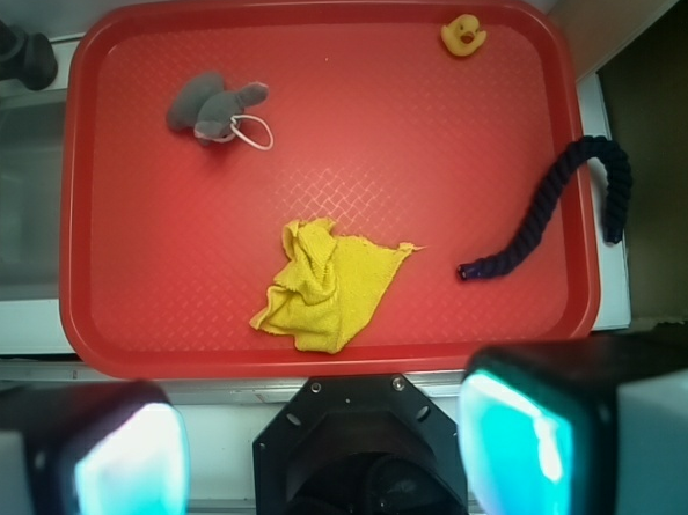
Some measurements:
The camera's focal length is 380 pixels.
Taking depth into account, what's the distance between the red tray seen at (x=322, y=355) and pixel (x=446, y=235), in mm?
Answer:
134
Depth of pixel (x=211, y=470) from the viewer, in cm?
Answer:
28.4
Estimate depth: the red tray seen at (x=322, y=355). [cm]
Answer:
28.4
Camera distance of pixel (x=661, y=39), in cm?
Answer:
25.8
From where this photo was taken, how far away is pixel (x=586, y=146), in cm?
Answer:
29.0
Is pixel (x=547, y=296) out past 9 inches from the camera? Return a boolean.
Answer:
true
